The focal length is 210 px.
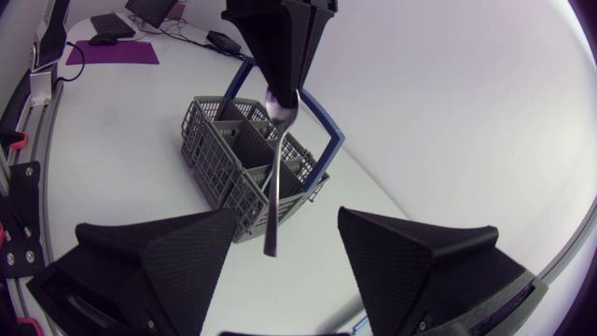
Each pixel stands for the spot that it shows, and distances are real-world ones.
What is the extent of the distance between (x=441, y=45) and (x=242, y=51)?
1029mm

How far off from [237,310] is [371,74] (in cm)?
80.8

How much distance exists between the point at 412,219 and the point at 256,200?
0.70 meters

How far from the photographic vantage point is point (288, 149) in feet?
1.20

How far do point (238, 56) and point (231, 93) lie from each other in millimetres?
813

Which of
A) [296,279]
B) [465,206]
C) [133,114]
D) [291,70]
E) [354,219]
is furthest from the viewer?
[465,206]

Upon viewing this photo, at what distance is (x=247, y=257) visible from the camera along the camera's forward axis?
0.950 ft

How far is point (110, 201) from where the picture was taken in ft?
0.72

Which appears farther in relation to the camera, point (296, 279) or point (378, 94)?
point (378, 94)

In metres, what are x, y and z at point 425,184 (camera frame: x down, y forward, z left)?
(0.097, 0.645, -0.487)

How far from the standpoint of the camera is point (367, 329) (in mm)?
265

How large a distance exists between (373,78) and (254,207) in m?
0.69

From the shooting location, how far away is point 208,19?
132.8cm

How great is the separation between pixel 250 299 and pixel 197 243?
0.24 m

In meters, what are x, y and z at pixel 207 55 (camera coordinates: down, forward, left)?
(-0.472, 0.852, 0.382)

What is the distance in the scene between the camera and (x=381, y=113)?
28.35 inches

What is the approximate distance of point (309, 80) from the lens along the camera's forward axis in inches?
34.73

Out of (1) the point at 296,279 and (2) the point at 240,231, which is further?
(1) the point at 296,279

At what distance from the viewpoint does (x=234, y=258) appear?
27.7 cm

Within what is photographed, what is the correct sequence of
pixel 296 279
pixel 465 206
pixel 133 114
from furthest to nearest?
pixel 465 206
pixel 133 114
pixel 296 279

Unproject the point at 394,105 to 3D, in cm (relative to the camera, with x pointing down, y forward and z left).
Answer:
(-18.9, 68.6, -37.6)

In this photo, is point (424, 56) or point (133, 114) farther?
point (424, 56)

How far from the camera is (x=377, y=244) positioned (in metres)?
0.07
